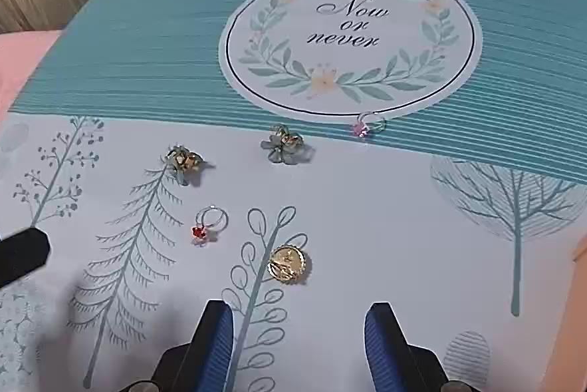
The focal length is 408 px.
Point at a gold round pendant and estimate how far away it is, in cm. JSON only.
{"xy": [289, 263], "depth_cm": 20.4}
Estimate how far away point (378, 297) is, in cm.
18.9
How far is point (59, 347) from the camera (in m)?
0.205
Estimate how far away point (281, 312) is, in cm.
19.5
